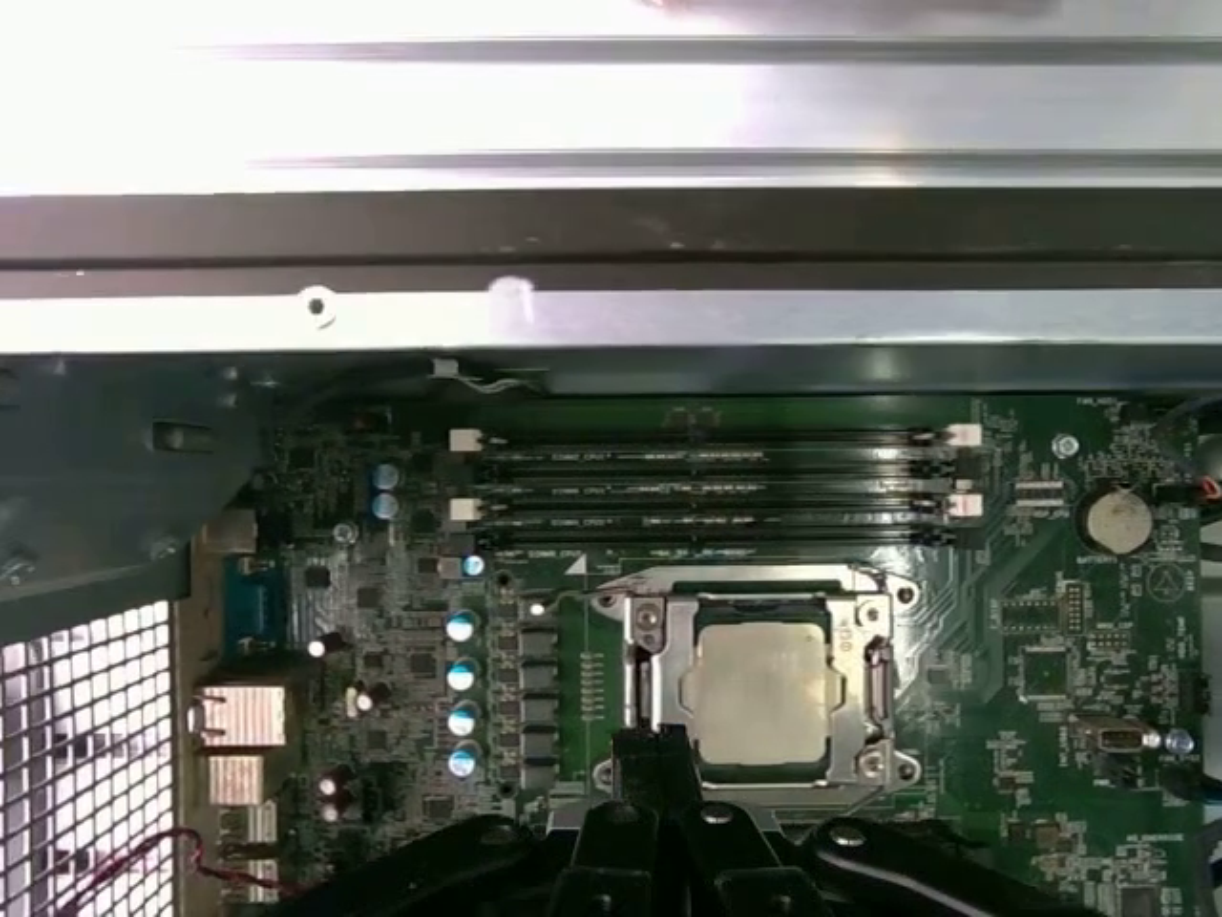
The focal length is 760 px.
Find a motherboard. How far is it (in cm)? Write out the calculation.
Pixel: (902, 610)
Endpoints: (226, 621), (1200, 659)
Apparent size = sqrt((1200 - 226)^2 + (659 - 621)^2) = 975 px
True size ≈ 30.4 cm
Depth = focal length * true size / apparent size = 760 * 30.4 / 975 = 23.7 cm
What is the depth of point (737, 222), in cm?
8.8
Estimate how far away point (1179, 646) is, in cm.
23.9
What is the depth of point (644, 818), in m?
0.108
